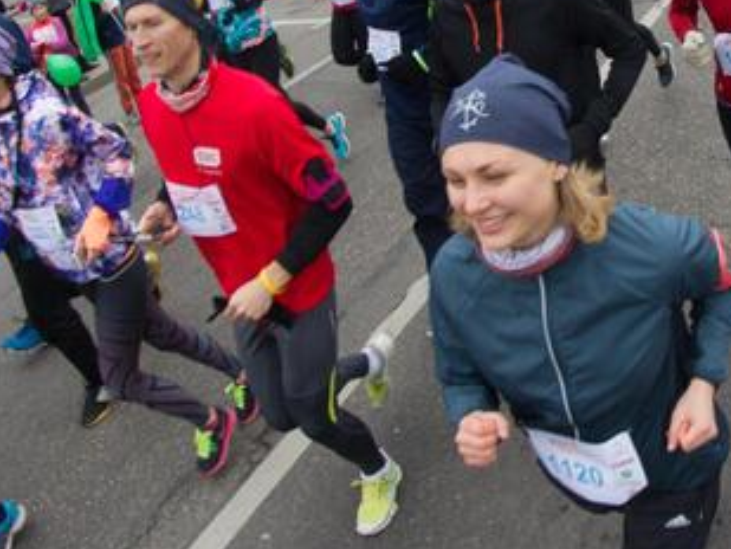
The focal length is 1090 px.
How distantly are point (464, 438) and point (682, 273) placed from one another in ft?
2.02

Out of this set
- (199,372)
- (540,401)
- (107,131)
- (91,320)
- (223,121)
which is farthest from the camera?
(91,320)

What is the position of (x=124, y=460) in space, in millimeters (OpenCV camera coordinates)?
(-1061, 825, 5243)

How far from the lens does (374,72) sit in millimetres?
5515

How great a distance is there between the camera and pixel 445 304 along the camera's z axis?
8.52 ft

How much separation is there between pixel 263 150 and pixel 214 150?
162 millimetres

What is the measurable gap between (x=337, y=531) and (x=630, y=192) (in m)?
3.12

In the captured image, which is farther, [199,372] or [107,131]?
[199,372]

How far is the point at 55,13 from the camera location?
11823 mm

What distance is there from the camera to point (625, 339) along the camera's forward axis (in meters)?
2.40

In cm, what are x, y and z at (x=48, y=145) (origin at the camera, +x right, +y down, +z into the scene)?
(-124, -52, 454)

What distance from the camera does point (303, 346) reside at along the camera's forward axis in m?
3.90

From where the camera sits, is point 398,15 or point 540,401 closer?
point 540,401

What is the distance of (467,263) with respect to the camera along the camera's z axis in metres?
2.52

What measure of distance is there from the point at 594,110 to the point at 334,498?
187cm

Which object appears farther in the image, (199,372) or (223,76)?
(199,372)

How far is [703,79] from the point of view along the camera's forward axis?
815 centimetres

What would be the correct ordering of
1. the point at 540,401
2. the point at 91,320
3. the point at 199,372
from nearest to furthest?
the point at 540,401
the point at 199,372
the point at 91,320

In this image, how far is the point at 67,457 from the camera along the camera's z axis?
5414 millimetres

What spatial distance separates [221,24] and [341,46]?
6.46 feet

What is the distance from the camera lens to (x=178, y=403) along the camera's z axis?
4.91 meters

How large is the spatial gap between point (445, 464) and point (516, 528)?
0.54 metres

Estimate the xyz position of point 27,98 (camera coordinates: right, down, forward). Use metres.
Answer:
(-1.34, -0.72, 4.62)
